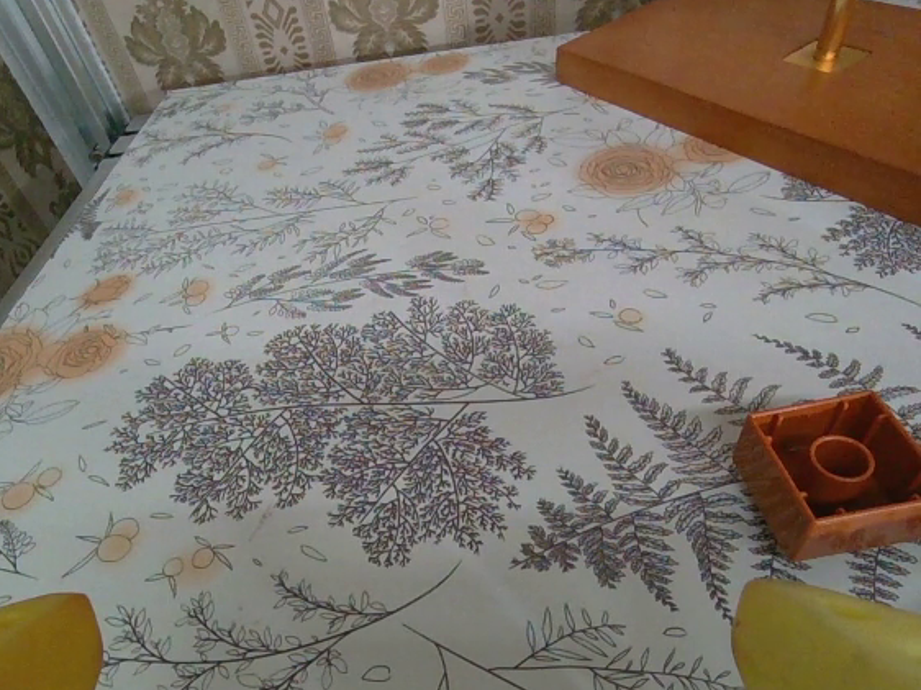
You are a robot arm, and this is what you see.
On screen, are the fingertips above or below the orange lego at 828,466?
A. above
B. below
B
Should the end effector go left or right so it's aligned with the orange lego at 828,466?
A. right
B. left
A
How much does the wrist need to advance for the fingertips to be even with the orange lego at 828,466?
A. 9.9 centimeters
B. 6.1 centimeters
B
